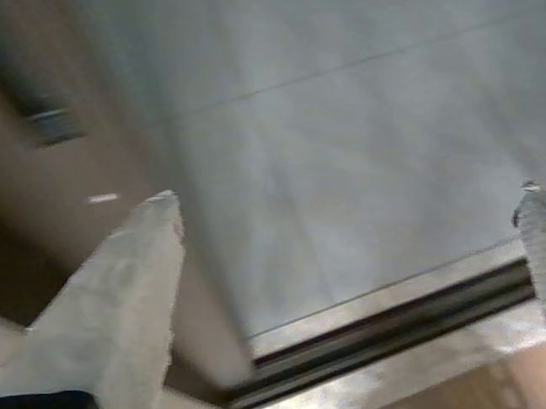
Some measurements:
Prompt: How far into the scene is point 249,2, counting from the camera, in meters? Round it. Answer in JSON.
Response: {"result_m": 1.5}

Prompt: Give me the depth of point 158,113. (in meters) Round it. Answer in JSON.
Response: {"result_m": 1.4}

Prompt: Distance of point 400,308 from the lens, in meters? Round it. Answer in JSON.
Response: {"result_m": 1.2}

